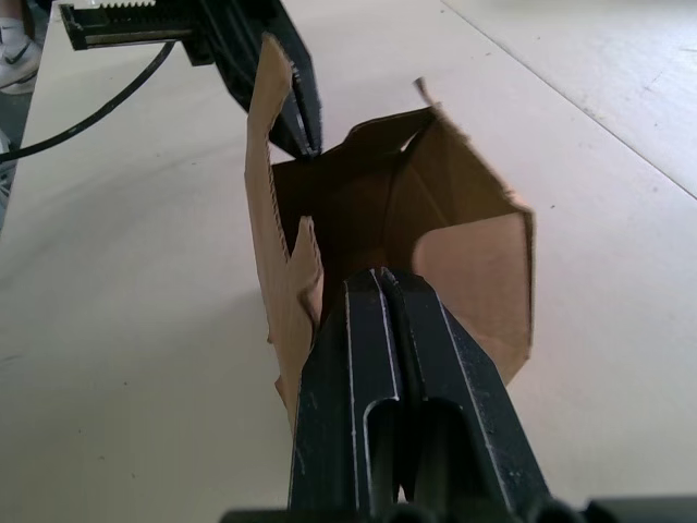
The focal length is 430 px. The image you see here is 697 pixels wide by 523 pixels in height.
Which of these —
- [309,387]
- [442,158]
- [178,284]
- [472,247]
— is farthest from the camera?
[178,284]

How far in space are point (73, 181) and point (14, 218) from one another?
1.47 inches

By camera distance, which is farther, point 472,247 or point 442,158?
point 442,158

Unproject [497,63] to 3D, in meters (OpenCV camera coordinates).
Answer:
(0.108, -0.142, 0.307)

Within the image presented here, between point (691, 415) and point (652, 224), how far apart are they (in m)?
0.097

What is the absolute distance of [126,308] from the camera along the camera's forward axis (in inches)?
7.88

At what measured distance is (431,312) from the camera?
0.073 meters

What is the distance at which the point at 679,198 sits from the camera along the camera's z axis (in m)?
0.217

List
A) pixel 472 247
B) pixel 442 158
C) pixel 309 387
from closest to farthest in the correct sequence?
pixel 309 387
pixel 472 247
pixel 442 158

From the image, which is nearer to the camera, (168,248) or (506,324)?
(506,324)

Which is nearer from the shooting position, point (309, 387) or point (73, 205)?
point (309, 387)

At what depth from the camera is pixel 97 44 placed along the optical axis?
0.505ft

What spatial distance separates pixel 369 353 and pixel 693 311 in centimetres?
18.0

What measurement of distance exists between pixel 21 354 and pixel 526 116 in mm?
306

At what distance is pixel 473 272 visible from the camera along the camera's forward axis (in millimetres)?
98

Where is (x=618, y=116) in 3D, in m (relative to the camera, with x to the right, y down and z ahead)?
(0.168, -0.089, 0.262)

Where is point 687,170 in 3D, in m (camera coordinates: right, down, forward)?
(0.184, -0.048, 0.228)

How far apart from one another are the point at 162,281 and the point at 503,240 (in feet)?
0.554

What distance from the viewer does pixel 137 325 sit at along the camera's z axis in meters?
0.194

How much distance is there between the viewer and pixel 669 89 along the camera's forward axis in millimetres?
272

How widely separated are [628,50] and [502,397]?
34.6 cm

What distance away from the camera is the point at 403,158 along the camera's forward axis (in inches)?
6.12

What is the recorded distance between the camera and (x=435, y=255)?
96mm
